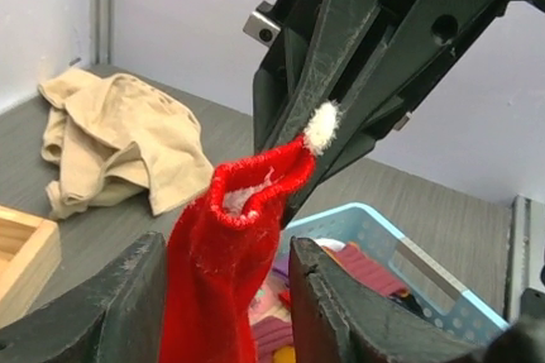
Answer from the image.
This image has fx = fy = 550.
From the end effector fingertips to the red sock it is 17 mm.
